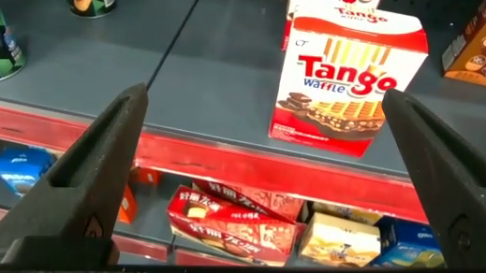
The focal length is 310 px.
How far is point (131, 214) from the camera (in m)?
0.689
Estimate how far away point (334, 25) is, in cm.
23.0
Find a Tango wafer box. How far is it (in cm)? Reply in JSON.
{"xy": [358, 48], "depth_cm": 22.7}
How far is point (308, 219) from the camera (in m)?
0.638
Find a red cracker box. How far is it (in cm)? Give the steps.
Location: (233, 229)
Edge pixels: (168, 206), (290, 250)
Size in pixels = √((290 - 168)² + (250 - 206)²) = 130 px
Actual size ≈ 24.6 cm
Depth = focal length × actual size / size in pixels = 310 × 24.6 / 130 = 58.7 cm
